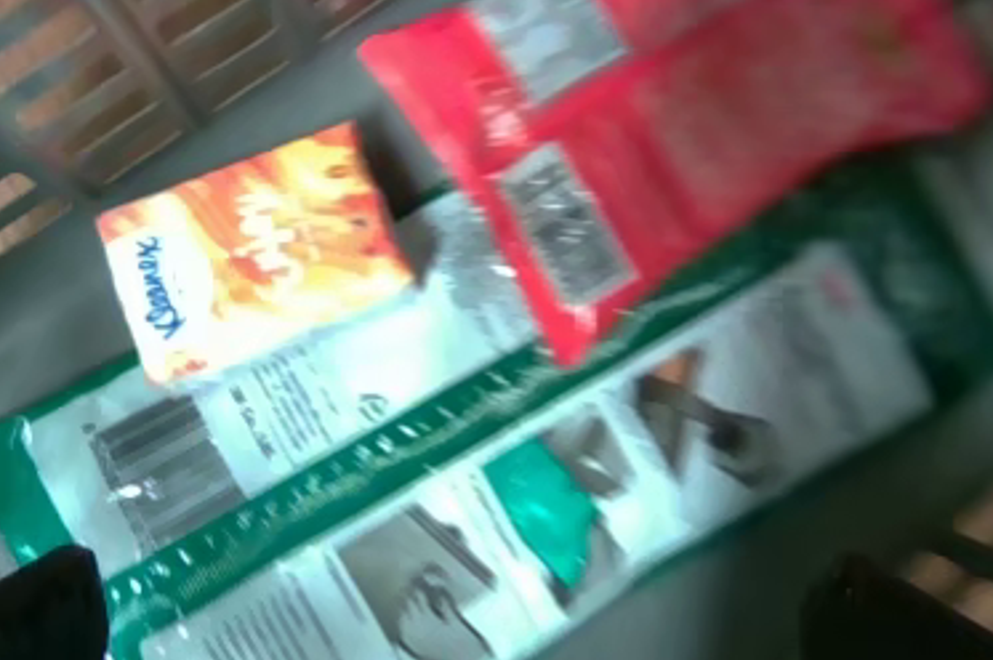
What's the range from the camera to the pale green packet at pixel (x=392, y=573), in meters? 0.249 m.
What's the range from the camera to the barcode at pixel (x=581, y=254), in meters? 0.238 m.
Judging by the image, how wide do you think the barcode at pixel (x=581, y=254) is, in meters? 0.020 m.
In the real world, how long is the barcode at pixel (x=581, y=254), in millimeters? 43 mm.
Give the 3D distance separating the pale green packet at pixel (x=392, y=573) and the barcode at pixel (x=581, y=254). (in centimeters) 10.6 cm.
